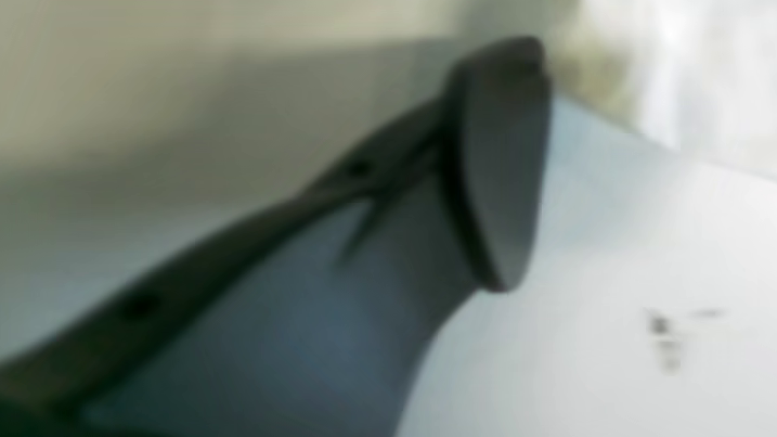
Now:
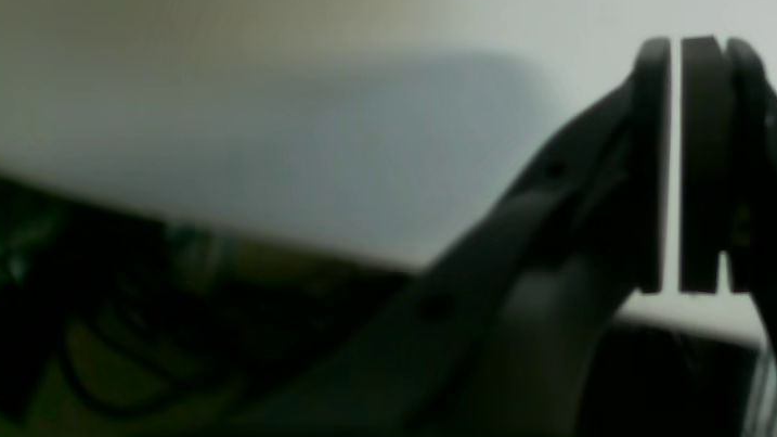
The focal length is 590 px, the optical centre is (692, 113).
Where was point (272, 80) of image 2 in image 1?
out of view
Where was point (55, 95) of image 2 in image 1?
out of view
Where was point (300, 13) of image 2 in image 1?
out of view
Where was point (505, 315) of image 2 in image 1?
on the gripper
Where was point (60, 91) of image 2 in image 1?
out of view
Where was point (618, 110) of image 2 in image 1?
on the gripper
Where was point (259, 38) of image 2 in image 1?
out of view
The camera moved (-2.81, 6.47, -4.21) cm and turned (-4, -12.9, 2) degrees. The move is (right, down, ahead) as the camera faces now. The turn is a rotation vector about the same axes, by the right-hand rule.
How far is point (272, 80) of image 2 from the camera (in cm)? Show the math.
Same point in image 1: out of view, so can't triangulate
Depth ≈ 13.6 cm
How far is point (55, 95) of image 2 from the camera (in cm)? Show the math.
Same point in image 1: out of view, so can't triangulate
Depth ≈ 13.0 cm
